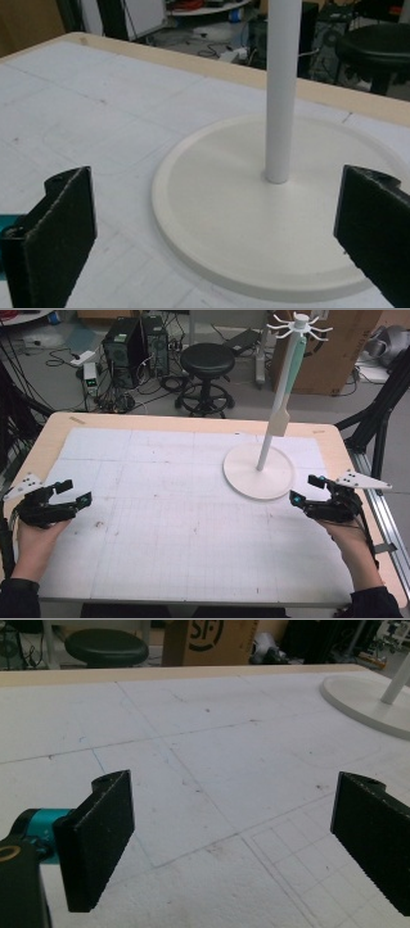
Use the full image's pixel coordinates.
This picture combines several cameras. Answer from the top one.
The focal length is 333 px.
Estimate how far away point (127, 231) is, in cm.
26.0
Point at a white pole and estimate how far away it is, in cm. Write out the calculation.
Pixel: (281, 82)
Edges: (267, 86), (294, 87)
Size in pixels = √((294 - 267)² + (87 - 86)²) = 27 px
True size ≈ 1.8 cm
Depth = focal length · true size / size in pixels = 333 · 1.8 / 27 = 22.2 cm
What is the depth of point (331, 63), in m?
1.596
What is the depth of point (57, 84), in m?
0.508
